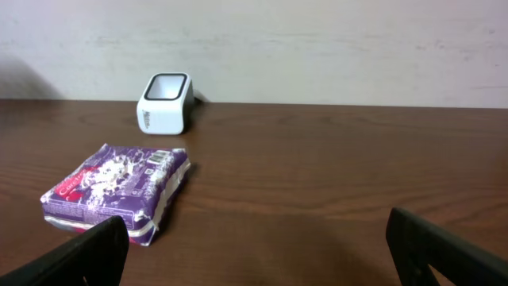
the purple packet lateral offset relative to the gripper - 14.2 cm to the left
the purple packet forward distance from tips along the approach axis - 16.6 cm
